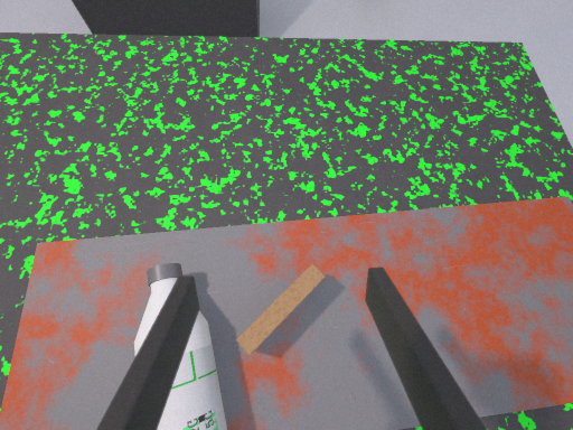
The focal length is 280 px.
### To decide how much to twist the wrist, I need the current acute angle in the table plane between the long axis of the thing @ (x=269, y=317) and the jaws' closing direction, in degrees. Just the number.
42

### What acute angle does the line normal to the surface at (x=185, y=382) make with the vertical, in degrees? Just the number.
25

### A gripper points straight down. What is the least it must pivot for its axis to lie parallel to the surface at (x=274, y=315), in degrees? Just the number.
90

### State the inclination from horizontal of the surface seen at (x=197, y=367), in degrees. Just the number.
46

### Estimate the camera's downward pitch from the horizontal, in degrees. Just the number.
69

